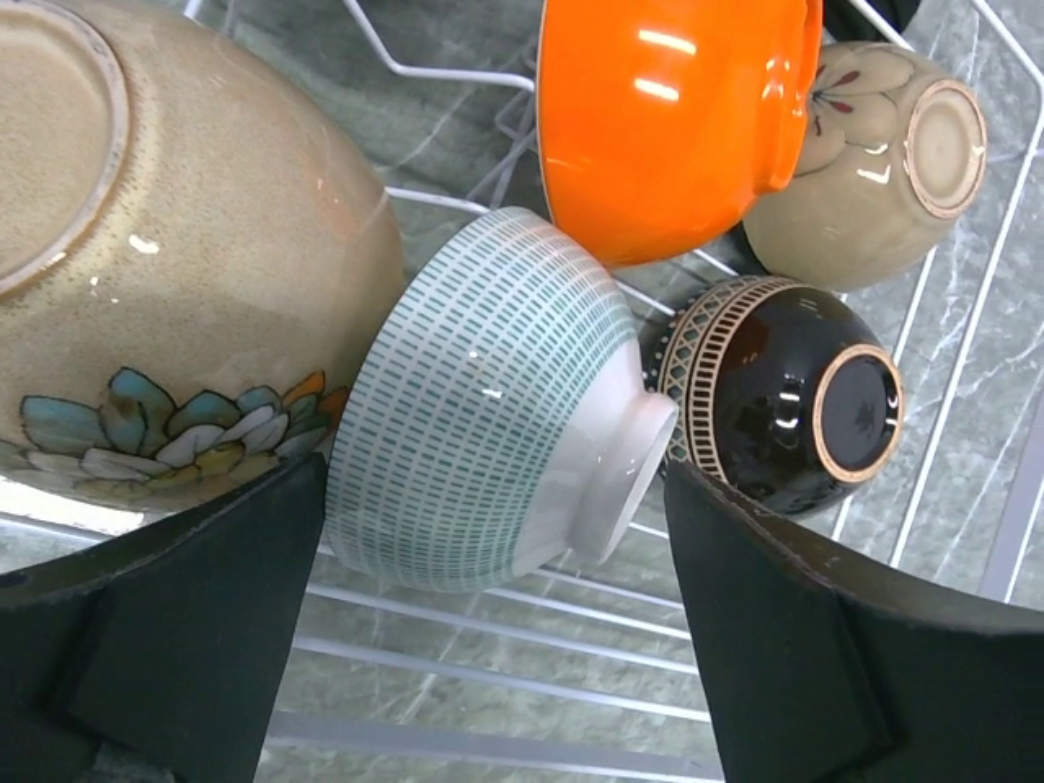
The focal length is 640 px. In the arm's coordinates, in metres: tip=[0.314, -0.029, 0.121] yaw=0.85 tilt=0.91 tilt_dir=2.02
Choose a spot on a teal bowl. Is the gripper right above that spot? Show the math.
Teal bowl: pixel (490, 426)
Spot straight below the gripper: (494, 471)
Offset right in the picture ~ -0.008 m
Offset up in the picture ~ 0.012 m
Picture right, in the arm's axes = (cos(yaw), sin(yaw)) = (cos(0.85), sin(0.85)) = (0.660, 0.751)
Picture up, in the arm's axes = (-sin(yaw), cos(yaw)) = (-0.751, 0.660)
Move = offset right * picture right + offset up * picture up = -0.008 * (0.660, 0.751) + 0.012 * (-0.751, 0.660) = (-0.014, 0.002) m
Target = tip + move = (0.314, -0.029) + (-0.014, 0.002) = (0.300, -0.027) m
Length of the move = sqrt((-0.014)**2 + 0.002**2) = 0.014 m
Lined up (within 0.02 m)? 0.014 < 0.02, so yes
